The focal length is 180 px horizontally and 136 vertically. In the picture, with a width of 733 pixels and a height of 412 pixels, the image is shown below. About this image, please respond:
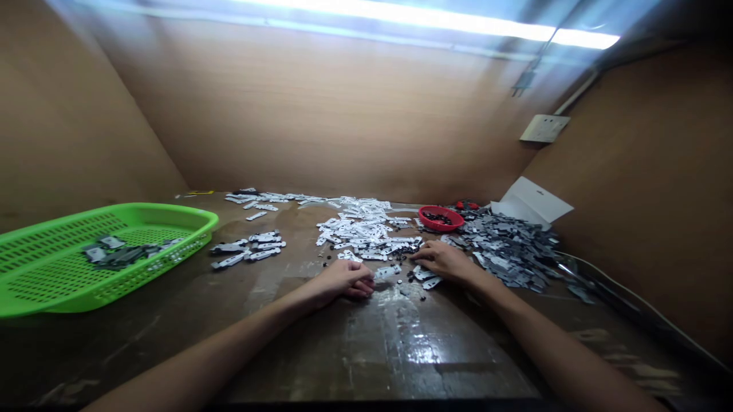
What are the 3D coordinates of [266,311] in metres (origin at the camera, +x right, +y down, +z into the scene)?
(-0.133, 0.181, 0.229)

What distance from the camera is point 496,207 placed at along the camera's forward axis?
2.269 feet

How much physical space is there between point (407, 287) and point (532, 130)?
670 millimetres

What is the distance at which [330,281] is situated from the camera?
0.270m

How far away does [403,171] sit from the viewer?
25.20 inches

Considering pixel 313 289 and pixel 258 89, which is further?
pixel 258 89

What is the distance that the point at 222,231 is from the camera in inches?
18.65

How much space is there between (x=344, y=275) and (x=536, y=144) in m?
0.763

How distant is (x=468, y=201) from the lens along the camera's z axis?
0.707 m

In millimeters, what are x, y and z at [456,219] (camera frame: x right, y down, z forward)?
(282, 63, 588)

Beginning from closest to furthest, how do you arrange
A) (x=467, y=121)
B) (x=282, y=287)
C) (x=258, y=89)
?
(x=282, y=287)
(x=258, y=89)
(x=467, y=121)

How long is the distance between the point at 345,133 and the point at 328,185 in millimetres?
243

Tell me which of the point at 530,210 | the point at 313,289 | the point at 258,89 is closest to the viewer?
the point at 313,289

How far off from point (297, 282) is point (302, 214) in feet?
0.964

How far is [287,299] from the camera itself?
0.245m

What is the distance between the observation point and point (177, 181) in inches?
24.74

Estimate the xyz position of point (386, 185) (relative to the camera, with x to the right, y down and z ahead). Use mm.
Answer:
(58, -97, 678)

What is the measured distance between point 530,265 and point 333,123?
73.5cm

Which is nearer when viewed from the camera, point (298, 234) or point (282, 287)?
point (282, 287)

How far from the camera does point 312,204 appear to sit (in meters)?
0.654

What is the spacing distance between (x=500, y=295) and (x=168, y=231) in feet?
2.436

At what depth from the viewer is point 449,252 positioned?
35.6cm

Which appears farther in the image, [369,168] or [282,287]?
[369,168]
